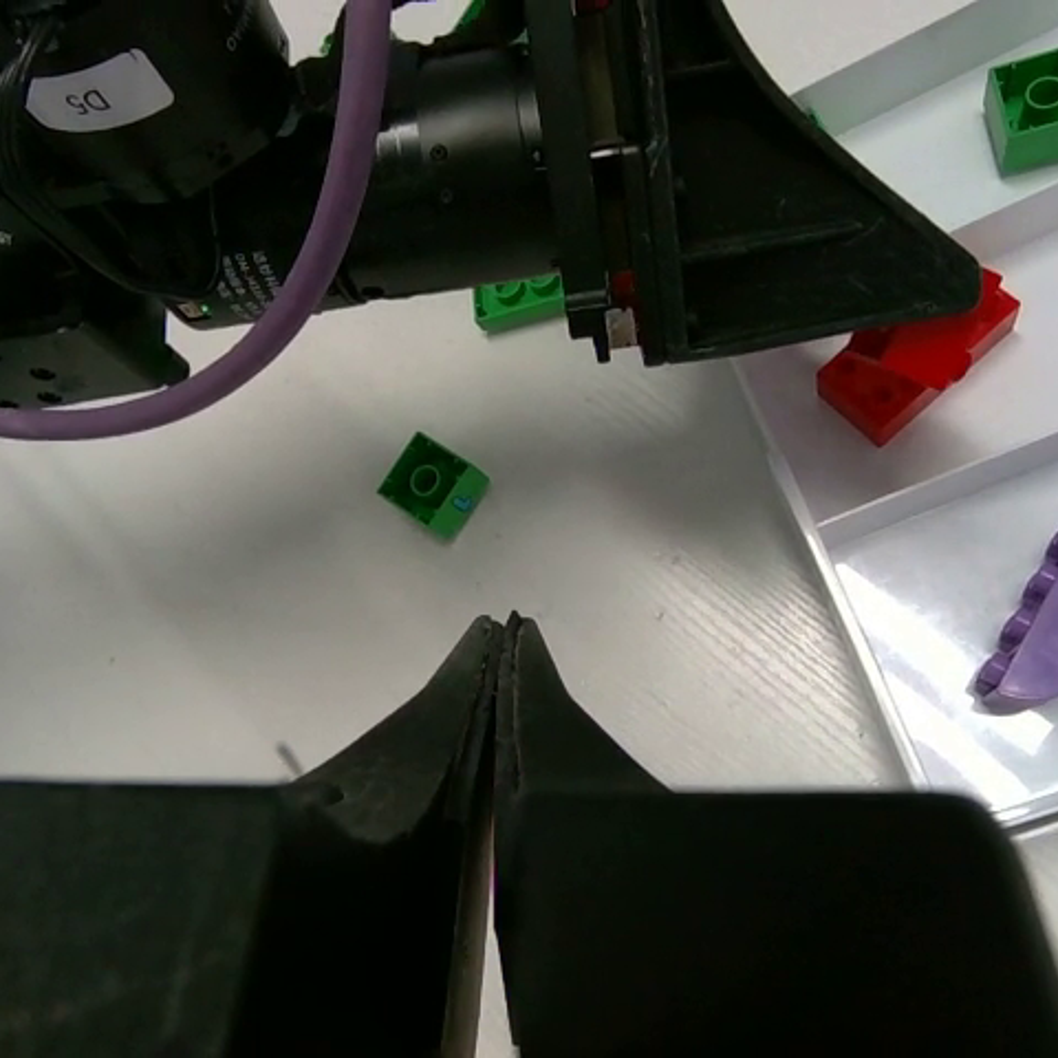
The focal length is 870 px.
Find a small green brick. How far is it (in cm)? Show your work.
Location: (433, 483)
Endpoints: (395, 461), (472, 512)
Apparent span = sqrt((472 - 395)**2 + (512 - 461)**2) = 92 px
Physical span ~ 3.9 cm
Distance from the camera = focal length * physical span / apparent span = 870 * 3.9 / 92 = 36.9 cm
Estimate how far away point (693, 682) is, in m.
0.32
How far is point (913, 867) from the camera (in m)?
0.03
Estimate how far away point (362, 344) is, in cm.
40.9
